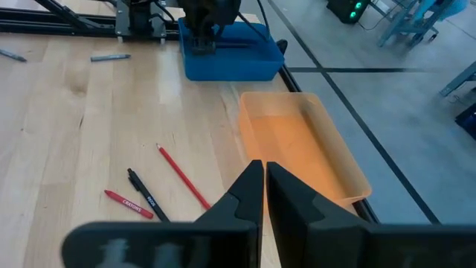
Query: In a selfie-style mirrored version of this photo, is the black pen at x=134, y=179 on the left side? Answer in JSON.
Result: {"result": "no"}
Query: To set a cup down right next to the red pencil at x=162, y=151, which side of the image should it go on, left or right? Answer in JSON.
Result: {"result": "left"}
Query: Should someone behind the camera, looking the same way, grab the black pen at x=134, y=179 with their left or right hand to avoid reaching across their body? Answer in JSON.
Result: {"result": "left"}
